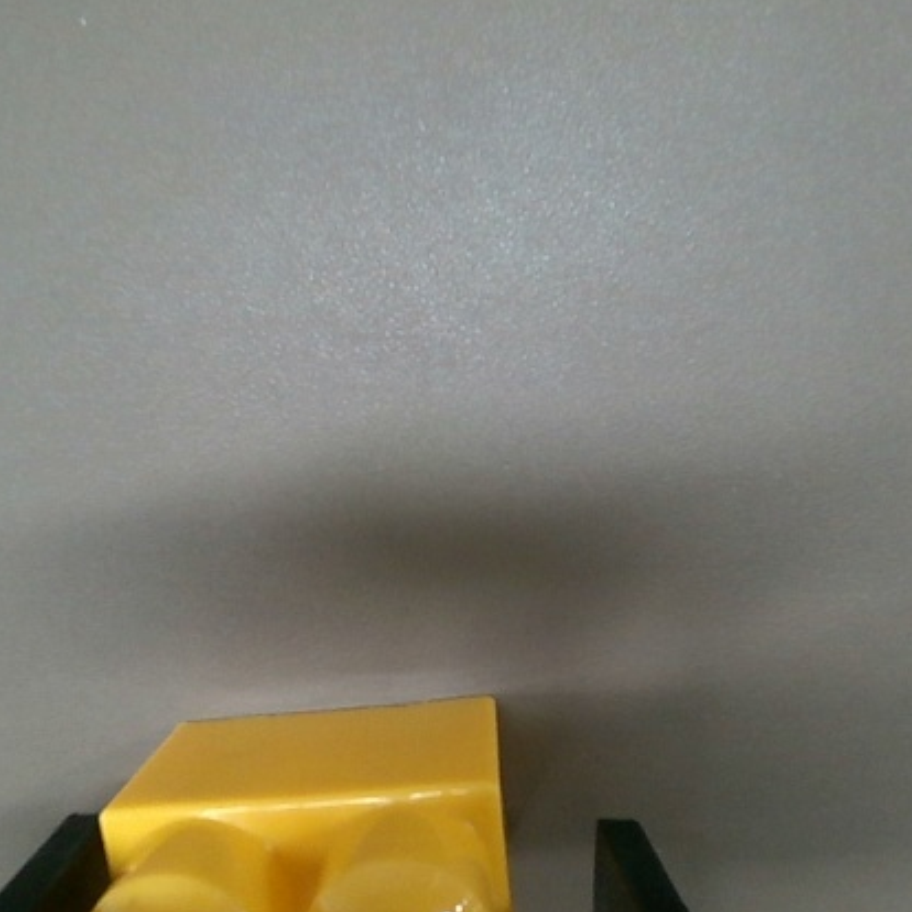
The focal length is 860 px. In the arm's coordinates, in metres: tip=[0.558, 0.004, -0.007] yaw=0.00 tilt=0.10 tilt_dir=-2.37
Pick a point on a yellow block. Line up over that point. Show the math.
Yellow block: at (322, 849)
Where the gripper would land: (356, 841)
Error right in the image: about -0.001 m
Error up in the image: about 0.017 m
Image right, in the arm's axes = (cos(yaw), sin(yaw)) = (cos(0.00), sin(0.00)) = (1.000, 0.000)
Image up, in the arm's axes = (-sin(yaw), cos(yaw)) = (0.000, 1.000)
Move = error right * image right + error up * image up = -0.001 * (1.000, 0.000) + 0.017 * (0.000, 1.000) = (-0.001, 0.017) m
New position = tip + move = (0.558, 0.004) + (-0.001, 0.017) = (0.557, 0.021) m
Length of the move = sqrt((-0.001)^2 + 0.017^2) = 0.017 m
Already lined up (within 0.02 m)? 0.017 < 0.02, so yes
